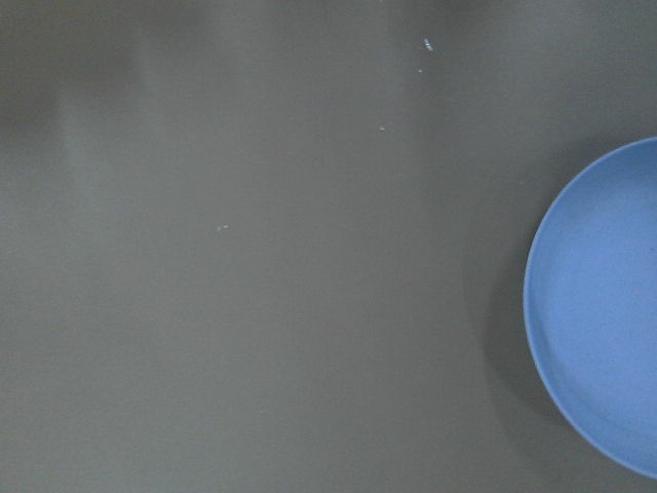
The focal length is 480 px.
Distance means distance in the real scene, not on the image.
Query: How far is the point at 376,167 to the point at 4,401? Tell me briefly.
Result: I'd say 300 mm.
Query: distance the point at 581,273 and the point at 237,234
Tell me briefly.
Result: That's roughly 241 mm.
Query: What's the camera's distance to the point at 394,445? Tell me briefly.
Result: Around 320 mm.
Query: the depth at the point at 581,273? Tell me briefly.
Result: Somewhere near 332 mm.
